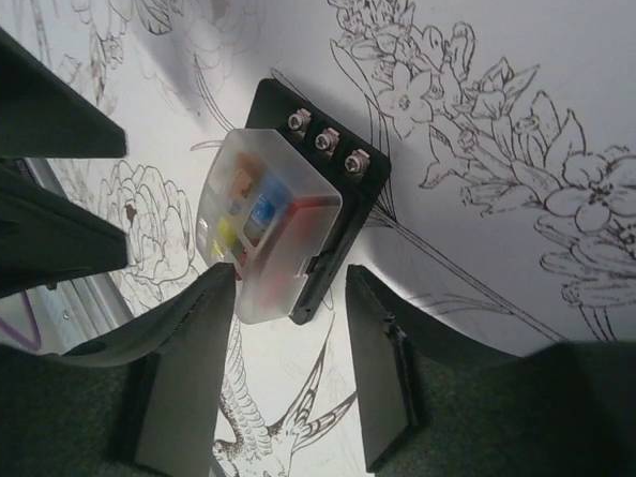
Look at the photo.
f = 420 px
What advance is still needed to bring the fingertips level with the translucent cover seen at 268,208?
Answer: 1.0 centimetres
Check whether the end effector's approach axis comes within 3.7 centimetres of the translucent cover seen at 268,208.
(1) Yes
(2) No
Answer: 1
